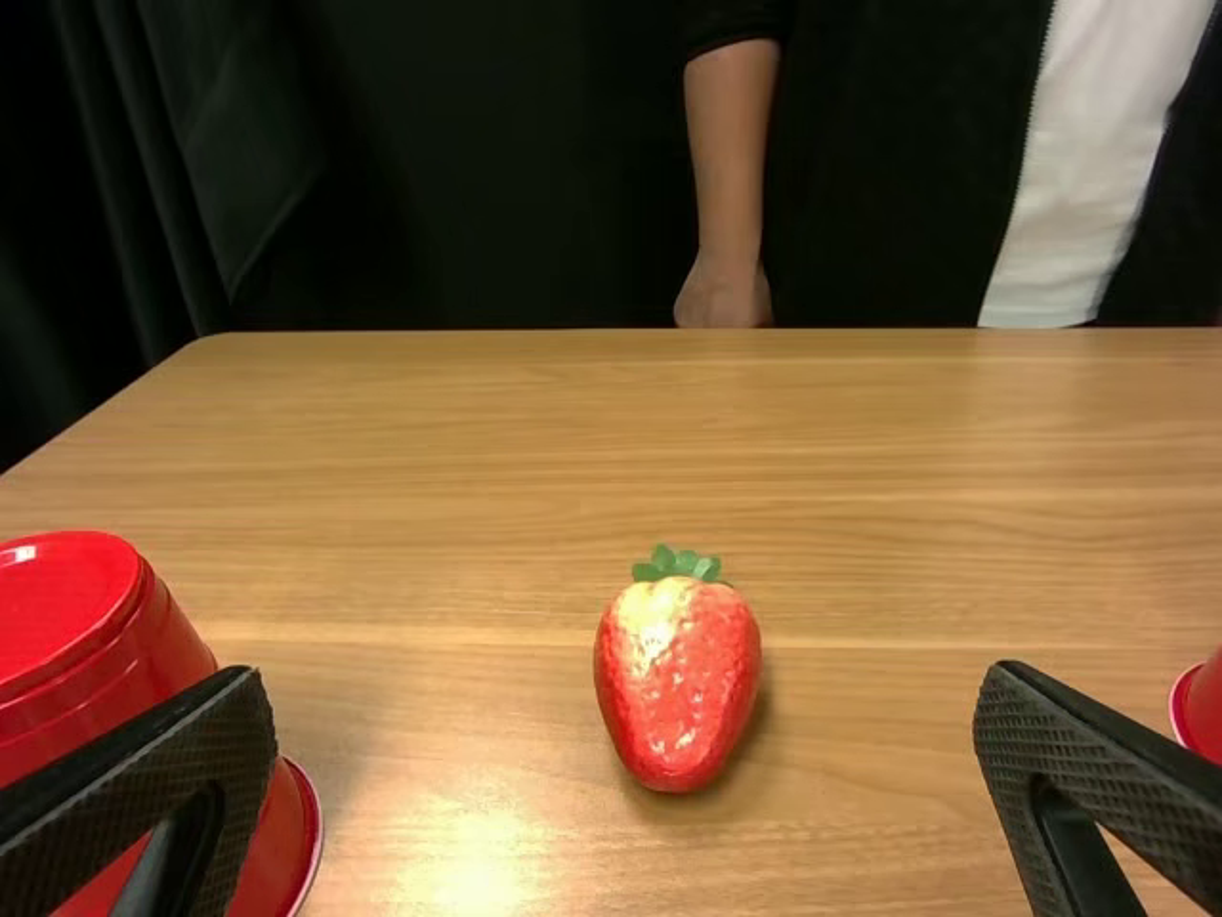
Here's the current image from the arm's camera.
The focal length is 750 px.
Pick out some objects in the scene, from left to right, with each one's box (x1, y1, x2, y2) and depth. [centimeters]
1. red plastic cup: [0, 533, 323, 917]; 16.8 cm
2. red strawberry: [594, 546, 762, 793]; 25.3 cm

